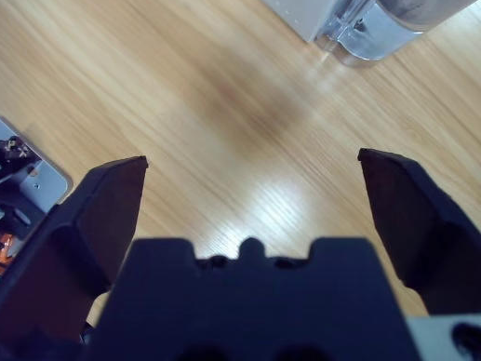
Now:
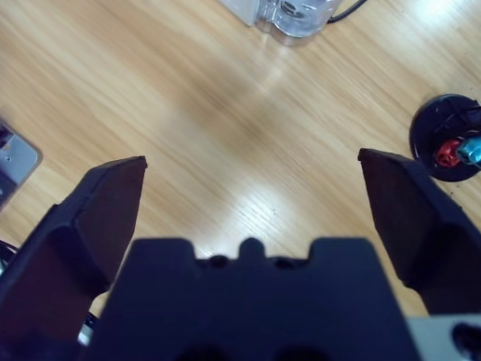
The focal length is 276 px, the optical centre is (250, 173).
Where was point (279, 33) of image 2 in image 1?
[344, 52]
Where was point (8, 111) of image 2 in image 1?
[36, 131]
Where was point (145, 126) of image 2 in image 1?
[183, 154]
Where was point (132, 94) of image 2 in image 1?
[170, 118]
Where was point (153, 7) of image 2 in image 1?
[197, 17]
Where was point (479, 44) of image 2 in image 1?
out of view
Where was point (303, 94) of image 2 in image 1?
[365, 124]
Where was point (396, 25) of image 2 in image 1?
out of view
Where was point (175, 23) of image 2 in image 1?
[221, 36]
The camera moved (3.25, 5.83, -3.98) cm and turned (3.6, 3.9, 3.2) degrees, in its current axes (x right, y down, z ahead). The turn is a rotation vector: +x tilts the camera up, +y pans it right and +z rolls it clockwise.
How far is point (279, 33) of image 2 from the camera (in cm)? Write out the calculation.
Same point in image 1: (344, 52)
Lens distortion: small
Corrected for the turn = (344, 52) rotated by (-3.6, -3.9, -3.2) degrees = (315, 70)
Disparity in y = 70 - 33 = 37 px
Pixels from centre = 70 - 173 = -103 px
Depth = (focal length × move down - pixels from centre × move ahead) / disparity = (276 × 5.83 - (-103) × (-3.98)) / 37 = (1609.08 - 409.94) / 37 = 1199.14 / 37 = 32.4 cm
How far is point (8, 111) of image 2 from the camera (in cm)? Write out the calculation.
Same point in image 1: (36, 131)
Lens distortion: small
Corrected for the turn = (36, 131) rotated by (-3.6, -3.9, -3.2) degrees = (4, 160)
Disparity in y = 160 - 111 = 49 px
Pixels from centre = 160 - 173 = -13 px
Depth = (focal length × move down - pixels from centre × move ahead) / disparity = (276 × 5.83 - (-13) × (-3.98)) / 49 = (1609.08 - 51.74) / 49 = 1557.34 / 49 = 31.8 cm
